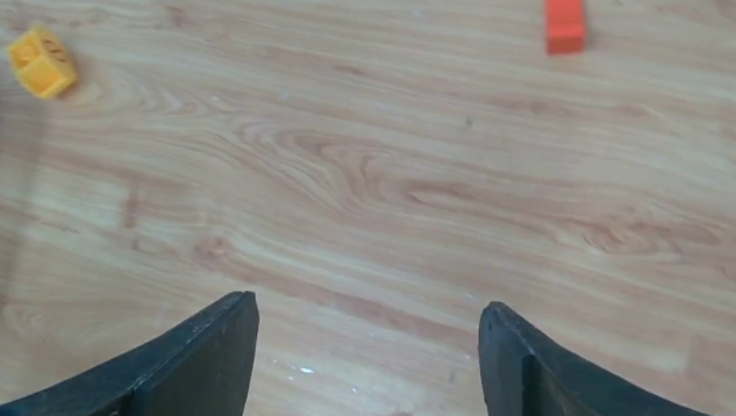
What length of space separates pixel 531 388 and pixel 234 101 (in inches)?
17.50

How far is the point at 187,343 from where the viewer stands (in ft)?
0.353

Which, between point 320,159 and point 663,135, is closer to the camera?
point 663,135

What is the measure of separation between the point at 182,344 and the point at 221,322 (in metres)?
0.016

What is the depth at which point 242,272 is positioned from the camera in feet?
1.486

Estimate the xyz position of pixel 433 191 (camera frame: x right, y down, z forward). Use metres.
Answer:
(0.048, -0.012, 0.427)

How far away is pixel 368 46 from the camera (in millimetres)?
477

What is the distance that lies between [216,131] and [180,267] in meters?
0.117

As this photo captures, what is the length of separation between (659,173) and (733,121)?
0.059 meters

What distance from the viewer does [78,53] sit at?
56.6cm

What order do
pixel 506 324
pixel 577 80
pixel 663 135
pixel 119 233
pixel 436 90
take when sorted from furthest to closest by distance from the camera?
1. pixel 119 233
2. pixel 436 90
3. pixel 577 80
4. pixel 663 135
5. pixel 506 324

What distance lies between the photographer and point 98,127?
0.534m

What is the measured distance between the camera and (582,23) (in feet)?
1.360

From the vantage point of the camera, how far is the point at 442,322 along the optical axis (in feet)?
1.307

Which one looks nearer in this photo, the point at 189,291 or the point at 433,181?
the point at 433,181

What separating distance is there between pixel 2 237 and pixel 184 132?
198 mm

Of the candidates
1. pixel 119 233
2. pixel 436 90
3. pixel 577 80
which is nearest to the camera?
pixel 577 80

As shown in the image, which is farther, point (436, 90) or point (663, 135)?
point (436, 90)

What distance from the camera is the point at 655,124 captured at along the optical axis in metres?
0.394

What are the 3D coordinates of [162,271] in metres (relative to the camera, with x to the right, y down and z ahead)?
(-0.166, 0.052, 0.474)

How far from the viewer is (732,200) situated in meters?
0.367

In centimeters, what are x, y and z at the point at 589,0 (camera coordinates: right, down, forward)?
(16.4, -15.3, 43.3)

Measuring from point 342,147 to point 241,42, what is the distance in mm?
142
